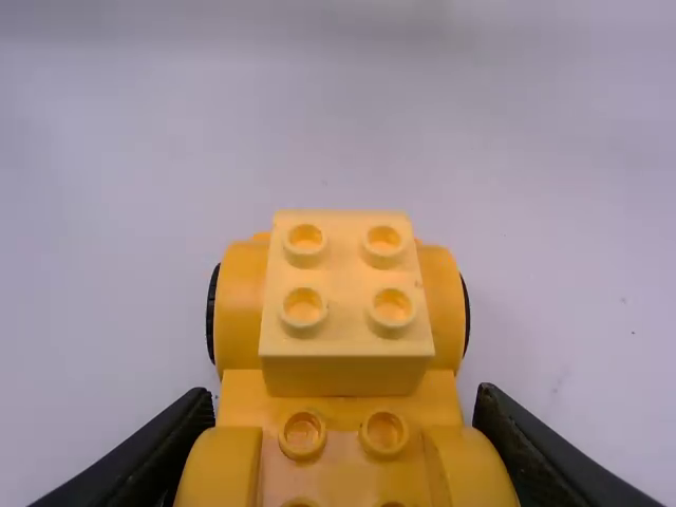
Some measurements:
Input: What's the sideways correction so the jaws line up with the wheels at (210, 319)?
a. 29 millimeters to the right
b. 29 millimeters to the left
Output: b.
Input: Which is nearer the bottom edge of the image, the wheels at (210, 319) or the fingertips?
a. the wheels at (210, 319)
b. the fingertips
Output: b.
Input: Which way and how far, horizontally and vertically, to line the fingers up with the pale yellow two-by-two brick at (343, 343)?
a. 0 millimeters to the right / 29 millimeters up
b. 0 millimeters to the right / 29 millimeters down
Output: a.
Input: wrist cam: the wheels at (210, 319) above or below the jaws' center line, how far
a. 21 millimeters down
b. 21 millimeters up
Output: b.
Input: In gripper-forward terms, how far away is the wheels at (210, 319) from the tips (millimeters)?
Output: 6 millimeters
